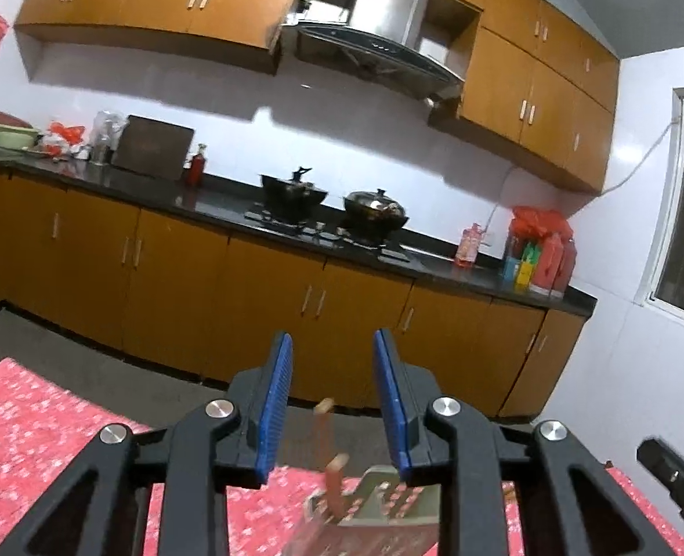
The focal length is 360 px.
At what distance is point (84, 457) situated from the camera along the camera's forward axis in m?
0.057

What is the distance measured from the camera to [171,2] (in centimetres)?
112.7

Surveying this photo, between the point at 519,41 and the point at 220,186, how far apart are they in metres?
1.797

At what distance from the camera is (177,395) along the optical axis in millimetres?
1342

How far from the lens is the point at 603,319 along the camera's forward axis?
5.301 feet

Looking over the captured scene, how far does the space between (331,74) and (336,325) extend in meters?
1.300

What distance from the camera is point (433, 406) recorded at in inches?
3.20

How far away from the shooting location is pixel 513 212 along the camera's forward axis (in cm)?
206.7

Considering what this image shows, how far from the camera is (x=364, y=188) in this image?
1.891 meters

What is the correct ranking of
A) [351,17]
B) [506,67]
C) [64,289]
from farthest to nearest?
[506,67] > [351,17] > [64,289]

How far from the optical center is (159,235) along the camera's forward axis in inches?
48.92

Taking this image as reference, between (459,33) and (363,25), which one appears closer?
(363,25)

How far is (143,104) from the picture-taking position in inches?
61.58

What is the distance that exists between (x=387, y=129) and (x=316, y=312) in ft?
3.552

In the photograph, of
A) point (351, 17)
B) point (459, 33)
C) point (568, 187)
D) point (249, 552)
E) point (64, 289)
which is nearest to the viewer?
point (249, 552)

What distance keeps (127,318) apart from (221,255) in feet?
1.710

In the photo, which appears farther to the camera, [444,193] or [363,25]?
[444,193]

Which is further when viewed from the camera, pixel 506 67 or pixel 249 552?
pixel 506 67

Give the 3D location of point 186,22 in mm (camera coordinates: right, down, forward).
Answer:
(-690, -1117, 1177)

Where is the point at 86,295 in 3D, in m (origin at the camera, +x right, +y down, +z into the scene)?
(-1.098, 0.099, 1.257)

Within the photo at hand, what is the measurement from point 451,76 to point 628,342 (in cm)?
161.2

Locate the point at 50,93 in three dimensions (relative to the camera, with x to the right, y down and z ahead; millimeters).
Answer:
(-1774, -1075, 1406)

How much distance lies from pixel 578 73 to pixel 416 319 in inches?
68.44
